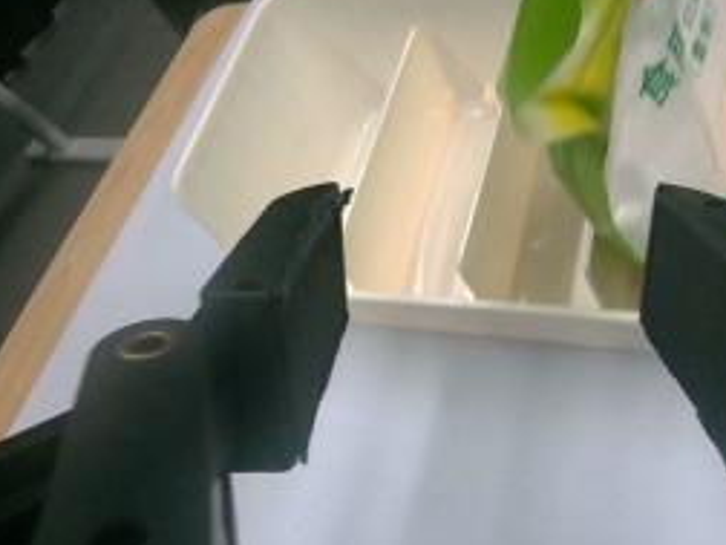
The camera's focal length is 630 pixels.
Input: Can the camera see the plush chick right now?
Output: Nope.
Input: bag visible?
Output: Yep.
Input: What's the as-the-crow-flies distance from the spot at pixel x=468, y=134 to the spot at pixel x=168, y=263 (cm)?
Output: 19.0 centimetres.
